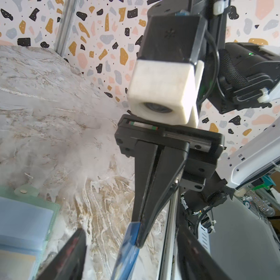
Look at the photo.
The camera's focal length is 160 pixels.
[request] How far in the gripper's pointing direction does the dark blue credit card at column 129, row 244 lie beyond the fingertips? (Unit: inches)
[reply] Looks like 0.6 inches.
